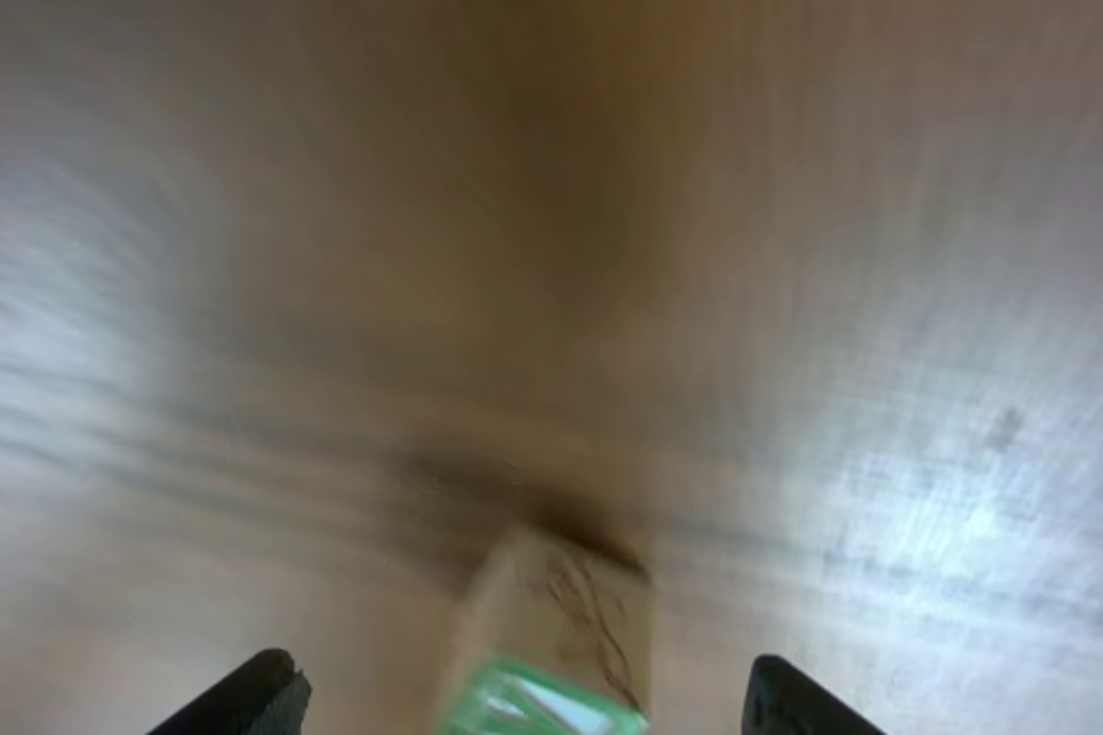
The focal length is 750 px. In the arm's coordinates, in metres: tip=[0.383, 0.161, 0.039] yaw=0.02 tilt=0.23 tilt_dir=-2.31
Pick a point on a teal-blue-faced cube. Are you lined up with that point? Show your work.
Teal-blue-faced cube: at (548, 692)
Going straight down, the gripper lands at: (563, 455)
Gap right in the picture ≈ 0.002 m
Gap up in the picture ≈ -0.029 m
Picture right, in the arm's axes = (cos(yaw), sin(yaw)) = (cos(0.02), sin(0.02)) = (1.000, 0.020)
Picture up, in the arm's axes = (-sin(yaw), cos(yaw)) = (-0.020, 1.000)
Move = gap right × picture right + gap up × picture up = 0.002 × (1.000, 0.020) + (-0.029) × (-0.020, 1.000) = (0.003, -0.029) m
New position = tip + move = (0.383, 0.161) + (0.003, -0.029) = (0.386, 0.132) m
Length of the move = √(0.003² + (-0.029)²) = 0.029 m
Lined up (within 0.02 m)? 0.029 ≥ 0.02, so no
